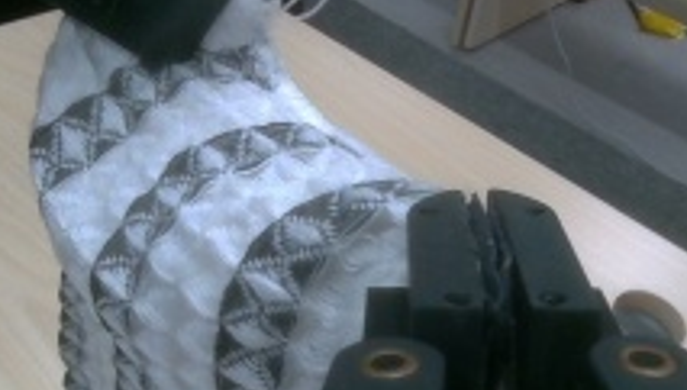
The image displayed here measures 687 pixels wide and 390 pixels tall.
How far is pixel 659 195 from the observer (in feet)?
5.093

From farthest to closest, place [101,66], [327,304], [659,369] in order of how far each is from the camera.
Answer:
[101,66] > [327,304] > [659,369]

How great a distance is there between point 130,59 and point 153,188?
3.8cm

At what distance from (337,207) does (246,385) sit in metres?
0.033

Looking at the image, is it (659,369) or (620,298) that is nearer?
(659,369)

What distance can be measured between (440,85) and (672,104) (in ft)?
2.168

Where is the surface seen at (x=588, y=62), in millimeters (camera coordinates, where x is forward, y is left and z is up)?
(1956, -704, 379)

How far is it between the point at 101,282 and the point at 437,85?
168.8 centimetres

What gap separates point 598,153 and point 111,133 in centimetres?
163.4

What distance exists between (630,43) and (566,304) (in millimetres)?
2232

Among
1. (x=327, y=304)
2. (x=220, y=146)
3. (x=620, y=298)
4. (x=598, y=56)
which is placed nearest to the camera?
(x=327, y=304)

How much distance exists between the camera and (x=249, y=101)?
14.9 centimetres

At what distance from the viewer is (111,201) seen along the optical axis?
139 mm

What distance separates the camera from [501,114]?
5.609ft

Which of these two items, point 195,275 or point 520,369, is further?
point 195,275

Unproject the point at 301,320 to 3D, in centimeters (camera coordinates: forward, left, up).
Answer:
(10.7, 0.6, -1.9)

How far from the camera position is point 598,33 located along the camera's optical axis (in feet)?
6.877

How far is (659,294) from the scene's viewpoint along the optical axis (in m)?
0.464

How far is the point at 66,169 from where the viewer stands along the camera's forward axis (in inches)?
5.90

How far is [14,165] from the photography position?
490 millimetres

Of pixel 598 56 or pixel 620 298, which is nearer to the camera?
pixel 620 298

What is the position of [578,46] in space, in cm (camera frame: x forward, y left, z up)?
(202.2, -69.8, 43.9)

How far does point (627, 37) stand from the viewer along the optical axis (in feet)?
6.933
